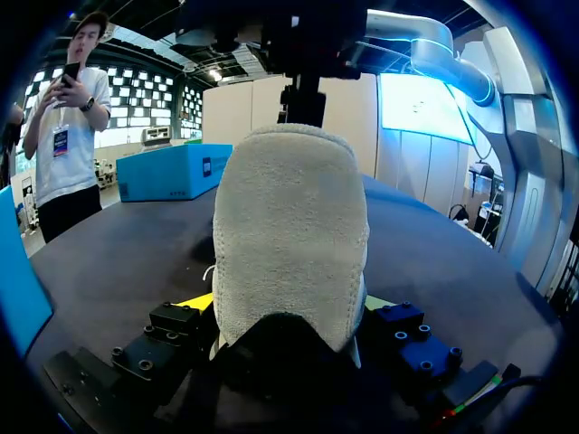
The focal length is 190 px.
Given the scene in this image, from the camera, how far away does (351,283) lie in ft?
0.268

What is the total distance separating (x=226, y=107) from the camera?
2264mm

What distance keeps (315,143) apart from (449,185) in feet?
9.431

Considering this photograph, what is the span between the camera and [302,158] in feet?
0.259

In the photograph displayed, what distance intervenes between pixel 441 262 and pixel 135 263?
1.290 ft

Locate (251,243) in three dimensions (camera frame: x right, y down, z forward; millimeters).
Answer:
(-16, 10, 82)

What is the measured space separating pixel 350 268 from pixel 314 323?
3.1 cm

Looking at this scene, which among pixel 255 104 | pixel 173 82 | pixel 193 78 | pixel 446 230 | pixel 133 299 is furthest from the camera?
pixel 193 78

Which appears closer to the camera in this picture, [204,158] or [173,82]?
[204,158]

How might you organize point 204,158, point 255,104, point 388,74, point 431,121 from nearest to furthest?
point 204,158 < point 431,121 < point 388,74 < point 255,104

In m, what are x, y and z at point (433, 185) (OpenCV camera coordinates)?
(1.938, -0.476, 1.965)

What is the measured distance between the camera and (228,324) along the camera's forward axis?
0.083 m

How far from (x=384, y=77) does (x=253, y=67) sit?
4.604 meters

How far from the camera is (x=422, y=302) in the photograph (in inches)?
5.29

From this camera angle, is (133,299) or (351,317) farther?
(133,299)

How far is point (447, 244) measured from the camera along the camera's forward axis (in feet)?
0.762

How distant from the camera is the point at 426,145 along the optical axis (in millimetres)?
1800

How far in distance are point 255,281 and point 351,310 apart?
48mm

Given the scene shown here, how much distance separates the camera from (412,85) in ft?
4.040

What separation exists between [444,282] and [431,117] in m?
1.943

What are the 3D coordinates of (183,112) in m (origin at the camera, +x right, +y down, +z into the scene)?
(-3.467, -3.623, 4.902)

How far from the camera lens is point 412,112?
137.3cm
